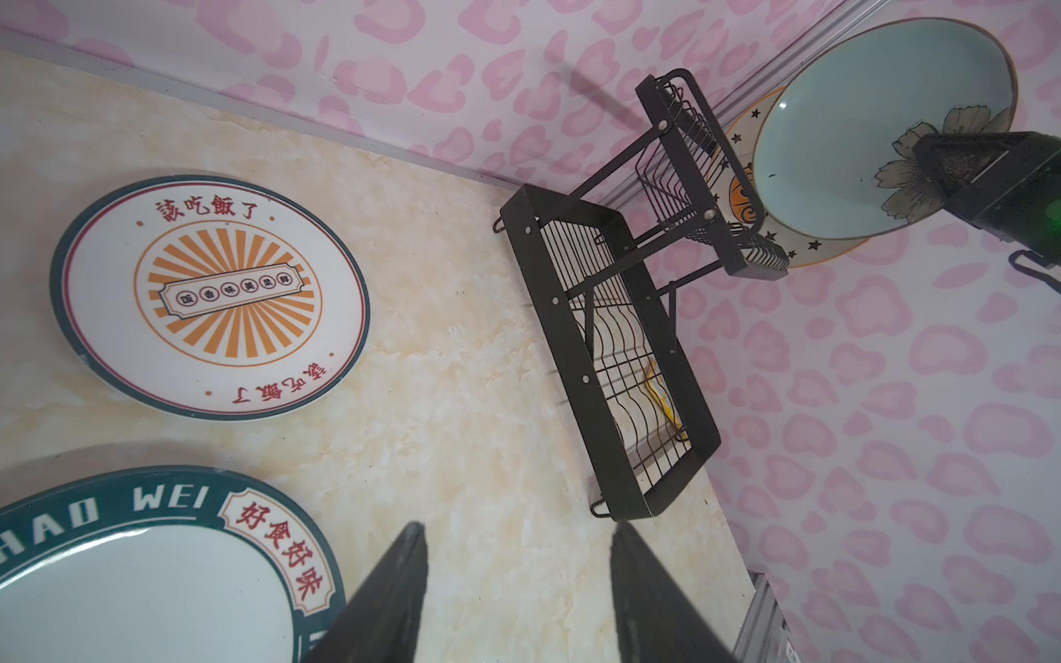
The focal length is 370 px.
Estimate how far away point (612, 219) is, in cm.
67.5
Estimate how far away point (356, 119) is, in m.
0.430
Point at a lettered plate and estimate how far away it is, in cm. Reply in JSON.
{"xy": [211, 293], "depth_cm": 26.7}
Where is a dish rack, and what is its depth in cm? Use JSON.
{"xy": [642, 415], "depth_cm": 58.6}
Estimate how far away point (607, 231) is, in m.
0.694
